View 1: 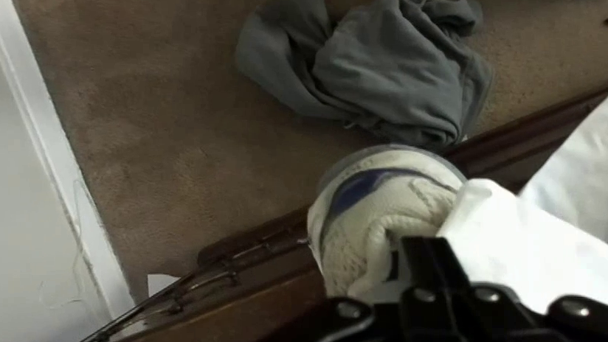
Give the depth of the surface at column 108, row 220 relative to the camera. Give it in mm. 1179 mm
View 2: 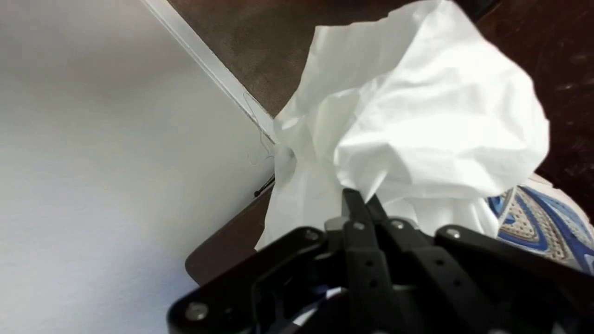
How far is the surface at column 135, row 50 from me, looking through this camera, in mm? 1034 mm
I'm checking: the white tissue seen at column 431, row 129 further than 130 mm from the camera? yes
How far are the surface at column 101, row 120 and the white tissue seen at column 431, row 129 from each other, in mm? 877 mm
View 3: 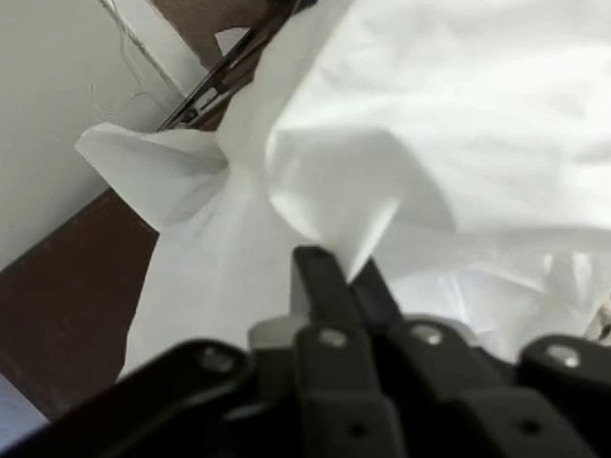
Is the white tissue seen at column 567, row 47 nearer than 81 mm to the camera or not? no
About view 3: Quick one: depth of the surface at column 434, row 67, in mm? 164 mm
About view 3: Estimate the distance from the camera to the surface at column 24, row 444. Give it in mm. 99 mm
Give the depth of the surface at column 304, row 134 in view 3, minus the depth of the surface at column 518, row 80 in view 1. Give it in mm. -844 mm
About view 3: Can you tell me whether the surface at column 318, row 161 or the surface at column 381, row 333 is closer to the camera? the surface at column 381, row 333
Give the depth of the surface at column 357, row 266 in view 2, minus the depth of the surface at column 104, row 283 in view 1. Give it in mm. -1032 mm
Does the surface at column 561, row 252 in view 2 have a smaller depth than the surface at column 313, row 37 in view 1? yes
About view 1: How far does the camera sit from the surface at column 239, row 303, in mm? 306 mm
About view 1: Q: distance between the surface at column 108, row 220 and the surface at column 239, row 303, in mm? 953 mm
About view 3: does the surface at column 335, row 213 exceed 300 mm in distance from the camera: no
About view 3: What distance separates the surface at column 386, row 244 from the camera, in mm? 167 mm
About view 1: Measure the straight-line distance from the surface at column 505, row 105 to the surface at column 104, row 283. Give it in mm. 876 mm
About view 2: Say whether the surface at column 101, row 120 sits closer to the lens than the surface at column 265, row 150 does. yes
